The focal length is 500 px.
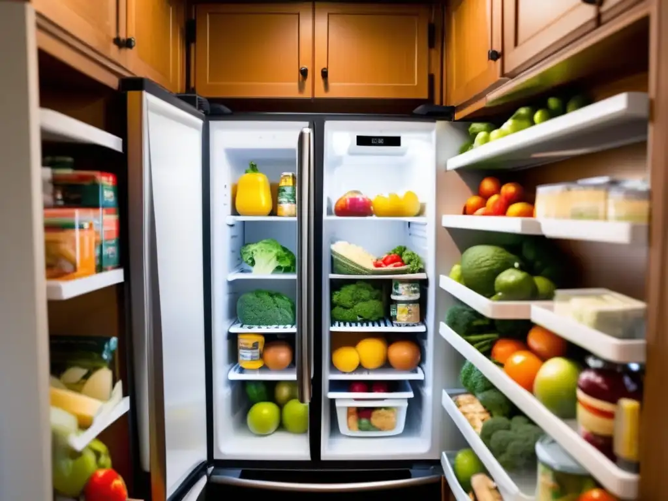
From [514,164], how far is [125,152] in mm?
1269

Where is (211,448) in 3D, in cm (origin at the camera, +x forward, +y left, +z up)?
(191, 47, -76)

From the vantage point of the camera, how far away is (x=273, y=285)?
2244mm

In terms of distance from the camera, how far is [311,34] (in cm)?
188

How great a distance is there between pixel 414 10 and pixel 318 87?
1.55 ft

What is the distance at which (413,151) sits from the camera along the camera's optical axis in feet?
6.66

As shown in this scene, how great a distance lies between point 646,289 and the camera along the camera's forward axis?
86 centimetres

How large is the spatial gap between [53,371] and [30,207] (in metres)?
0.49

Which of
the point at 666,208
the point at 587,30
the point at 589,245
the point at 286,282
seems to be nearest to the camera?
the point at 666,208

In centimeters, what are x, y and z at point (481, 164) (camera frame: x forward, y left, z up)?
(179, -53, 31)

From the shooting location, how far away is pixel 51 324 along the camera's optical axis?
1364 mm

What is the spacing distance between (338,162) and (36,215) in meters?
1.41

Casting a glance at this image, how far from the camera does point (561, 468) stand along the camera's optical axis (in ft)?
3.59

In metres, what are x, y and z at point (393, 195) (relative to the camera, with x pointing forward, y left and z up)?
(1.96, -0.23, 0.22)

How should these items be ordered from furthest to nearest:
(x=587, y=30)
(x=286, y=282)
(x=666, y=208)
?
1. (x=286, y=282)
2. (x=587, y=30)
3. (x=666, y=208)

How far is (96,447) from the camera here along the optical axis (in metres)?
1.27

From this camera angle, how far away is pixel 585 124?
100cm

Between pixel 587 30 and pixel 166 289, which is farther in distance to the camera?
pixel 166 289

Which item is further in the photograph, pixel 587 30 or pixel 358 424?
pixel 358 424

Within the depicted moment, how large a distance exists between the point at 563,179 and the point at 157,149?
4.00 feet

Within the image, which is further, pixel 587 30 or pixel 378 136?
pixel 378 136

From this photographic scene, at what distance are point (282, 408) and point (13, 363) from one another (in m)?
1.31

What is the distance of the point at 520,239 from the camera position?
5.32ft
